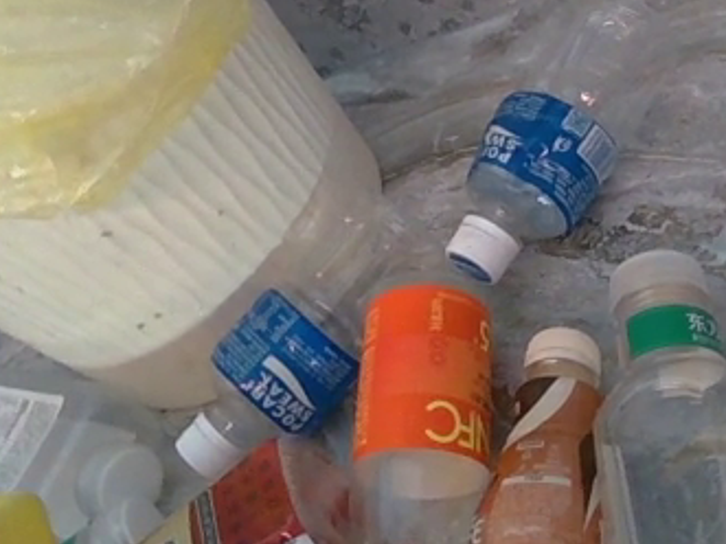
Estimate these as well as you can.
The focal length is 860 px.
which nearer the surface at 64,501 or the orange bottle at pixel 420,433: the orange bottle at pixel 420,433
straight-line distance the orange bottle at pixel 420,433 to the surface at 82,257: 17.6 cm
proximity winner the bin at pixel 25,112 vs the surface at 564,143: the bin at pixel 25,112
